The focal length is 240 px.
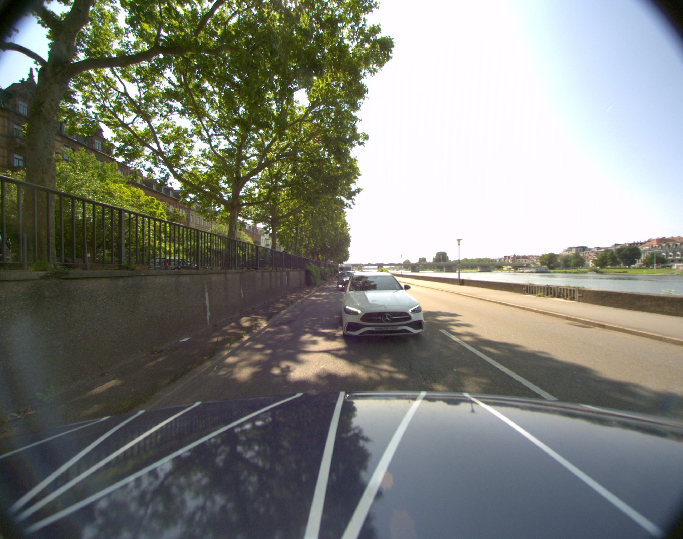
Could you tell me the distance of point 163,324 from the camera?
4513mm

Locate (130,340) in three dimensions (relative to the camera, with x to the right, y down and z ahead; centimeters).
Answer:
(-339, 110, 384)

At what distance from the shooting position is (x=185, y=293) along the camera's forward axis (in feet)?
17.0

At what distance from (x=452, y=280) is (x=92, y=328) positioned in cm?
2331

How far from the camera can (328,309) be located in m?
10.1

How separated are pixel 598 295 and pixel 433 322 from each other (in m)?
7.43

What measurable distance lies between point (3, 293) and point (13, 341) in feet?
1.69

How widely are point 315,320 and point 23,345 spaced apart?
6.07 metres

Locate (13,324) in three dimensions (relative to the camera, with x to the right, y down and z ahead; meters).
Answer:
(-3.44, 0.54, 2.50)

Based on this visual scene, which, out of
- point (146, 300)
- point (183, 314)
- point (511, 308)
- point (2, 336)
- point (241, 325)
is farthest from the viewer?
point (511, 308)

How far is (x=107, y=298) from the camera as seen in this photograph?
3471mm

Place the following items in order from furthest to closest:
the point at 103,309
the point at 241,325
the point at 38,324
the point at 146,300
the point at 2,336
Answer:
the point at 241,325
the point at 146,300
the point at 103,309
the point at 38,324
the point at 2,336

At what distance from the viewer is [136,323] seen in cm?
395

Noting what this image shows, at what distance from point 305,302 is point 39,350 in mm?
9949

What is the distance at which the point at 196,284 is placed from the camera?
18.2ft

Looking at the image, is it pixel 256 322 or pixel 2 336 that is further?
pixel 256 322

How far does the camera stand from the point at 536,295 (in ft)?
41.1

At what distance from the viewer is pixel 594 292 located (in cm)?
981

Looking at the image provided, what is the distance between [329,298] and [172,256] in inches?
375

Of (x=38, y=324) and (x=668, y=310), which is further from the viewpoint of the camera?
(x=668, y=310)

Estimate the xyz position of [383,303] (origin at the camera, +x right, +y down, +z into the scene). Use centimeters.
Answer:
(94, 73, 552)

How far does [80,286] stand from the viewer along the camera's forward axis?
3.08 m

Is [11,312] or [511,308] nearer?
[11,312]
